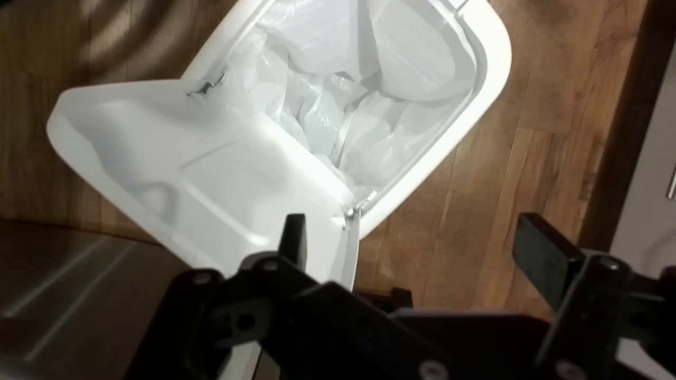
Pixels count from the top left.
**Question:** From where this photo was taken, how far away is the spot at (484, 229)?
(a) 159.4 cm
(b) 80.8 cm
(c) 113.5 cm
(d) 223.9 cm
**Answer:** (c) 113.5 cm

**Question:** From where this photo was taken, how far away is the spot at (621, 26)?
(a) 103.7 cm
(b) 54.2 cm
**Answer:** (a) 103.7 cm

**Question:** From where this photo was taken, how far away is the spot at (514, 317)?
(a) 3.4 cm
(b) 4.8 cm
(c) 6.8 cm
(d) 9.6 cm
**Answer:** (d) 9.6 cm

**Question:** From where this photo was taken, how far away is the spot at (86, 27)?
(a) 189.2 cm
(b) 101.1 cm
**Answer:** (b) 101.1 cm

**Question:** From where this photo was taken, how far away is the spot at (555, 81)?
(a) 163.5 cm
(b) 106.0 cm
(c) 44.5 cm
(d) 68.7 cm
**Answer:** (b) 106.0 cm

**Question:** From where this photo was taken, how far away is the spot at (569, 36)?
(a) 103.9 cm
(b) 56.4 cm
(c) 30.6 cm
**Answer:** (a) 103.9 cm

